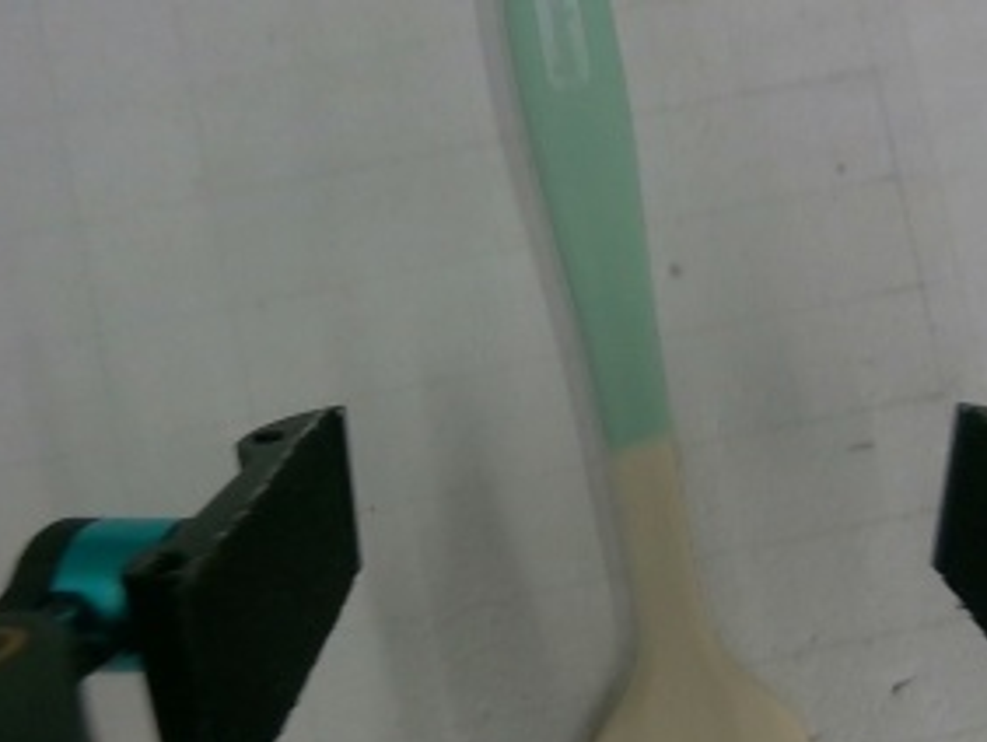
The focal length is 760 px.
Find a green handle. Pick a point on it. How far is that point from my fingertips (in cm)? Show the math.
Where the fingertips would meet: pixel (627, 463), depth ≈ 11.2 cm
Green handle: pixel (565, 43), depth ≈ 13.2 cm
Forward = object depth - fingertip depth = 13.2 - 11.2 = 2.0 cm
Right of the fingertips ≈ -0.9 cm
Down from the fingertips ≈ -7.2 cm
Straight-line distance = √(forward² + right² + down²) = √(2.0² + (-0.9)² + (-7.2)²) = 7.5 cm
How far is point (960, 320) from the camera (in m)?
0.133
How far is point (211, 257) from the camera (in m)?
0.131
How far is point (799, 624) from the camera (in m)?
0.132
